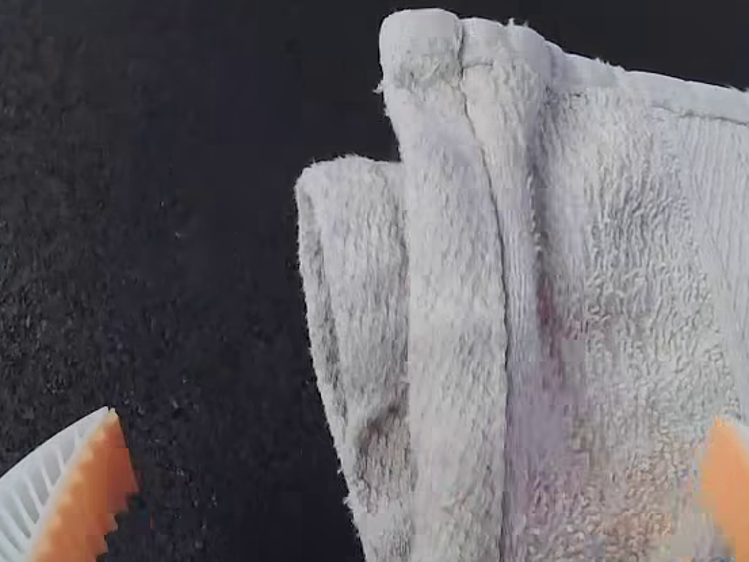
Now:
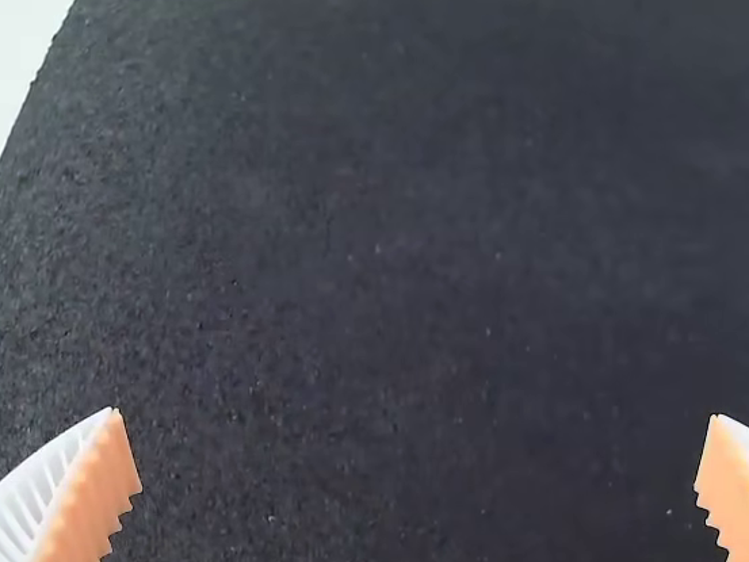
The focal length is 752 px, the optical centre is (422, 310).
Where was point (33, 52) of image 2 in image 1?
out of view
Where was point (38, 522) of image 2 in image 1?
on the gripper
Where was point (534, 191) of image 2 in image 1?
out of view
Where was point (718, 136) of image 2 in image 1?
out of view
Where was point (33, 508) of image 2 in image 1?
on the gripper
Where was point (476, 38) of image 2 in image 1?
out of view
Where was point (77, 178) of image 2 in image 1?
out of view
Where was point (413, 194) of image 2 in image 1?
out of view
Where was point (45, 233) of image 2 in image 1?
out of view
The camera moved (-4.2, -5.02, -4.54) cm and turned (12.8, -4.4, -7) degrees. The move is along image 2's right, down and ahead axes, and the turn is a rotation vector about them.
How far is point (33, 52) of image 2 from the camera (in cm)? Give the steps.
Match in image 1: out of view, so can't triangulate
Depth ≈ 31.4 cm
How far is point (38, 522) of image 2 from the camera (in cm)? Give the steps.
Match in image 1: it moves with the camera, so can't triangulate
Depth ≈ 9.1 cm
